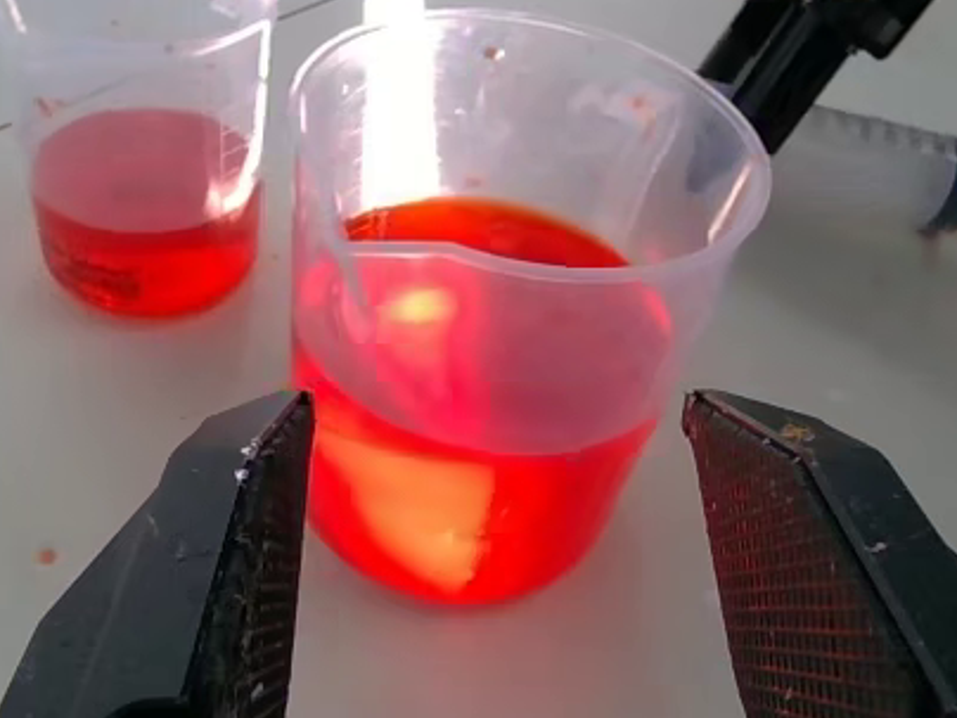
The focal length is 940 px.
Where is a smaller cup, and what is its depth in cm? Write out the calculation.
Location: (148, 188)
Endpoints: (15, 120), (261, 120)
Size in pixels = 261 - 15 = 246 px
True size ≈ 6.4 cm
Depth = focal length × true size / size in pixels = 940 × 6.4 / 246 = 24.5 cm
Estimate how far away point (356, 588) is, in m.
0.219
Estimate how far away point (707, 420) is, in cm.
9.9
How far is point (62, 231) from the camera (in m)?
0.260
